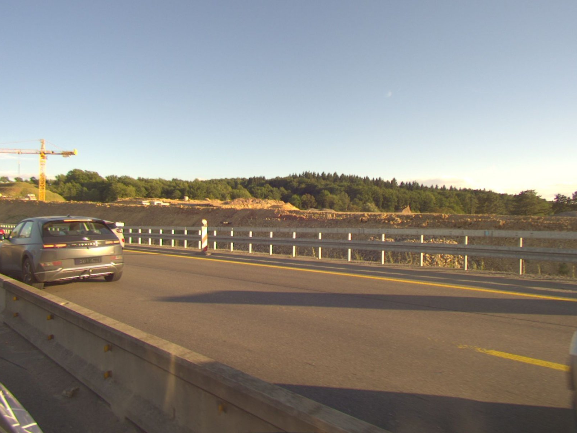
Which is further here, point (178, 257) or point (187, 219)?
point (187, 219)

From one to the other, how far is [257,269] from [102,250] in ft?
15.4

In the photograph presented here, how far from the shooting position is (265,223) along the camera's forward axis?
2564cm

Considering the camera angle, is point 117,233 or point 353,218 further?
point 353,218

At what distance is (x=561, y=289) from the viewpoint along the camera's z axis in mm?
7275

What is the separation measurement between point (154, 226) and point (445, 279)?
31192 millimetres

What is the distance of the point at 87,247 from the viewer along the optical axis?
6921 mm

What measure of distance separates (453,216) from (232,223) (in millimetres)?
15835

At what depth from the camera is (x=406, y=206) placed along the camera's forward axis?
36196 millimetres

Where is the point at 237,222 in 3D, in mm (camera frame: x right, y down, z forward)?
(-3921, 439, 27760)

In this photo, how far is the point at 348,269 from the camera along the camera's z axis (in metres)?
10.7

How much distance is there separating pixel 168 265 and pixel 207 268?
6.30 ft

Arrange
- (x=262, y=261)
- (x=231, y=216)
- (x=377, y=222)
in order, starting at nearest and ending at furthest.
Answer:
(x=262, y=261) < (x=377, y=222) < (x=231, y=216)

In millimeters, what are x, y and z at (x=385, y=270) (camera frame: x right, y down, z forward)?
(2769, 1502, 10300)

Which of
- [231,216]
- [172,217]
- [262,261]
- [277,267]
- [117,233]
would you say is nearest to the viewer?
[117,233]

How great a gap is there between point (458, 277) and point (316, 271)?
11.9 feet

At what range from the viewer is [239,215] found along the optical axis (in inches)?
1137

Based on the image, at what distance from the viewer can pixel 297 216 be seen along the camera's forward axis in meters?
25.7

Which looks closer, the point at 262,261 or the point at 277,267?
the point at 277,267

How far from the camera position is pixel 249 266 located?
37.6 ft

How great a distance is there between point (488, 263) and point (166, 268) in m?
12.6

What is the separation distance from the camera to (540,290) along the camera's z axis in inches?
281

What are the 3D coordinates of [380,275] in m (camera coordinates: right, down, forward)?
(2.38, 1.49, 9.36)
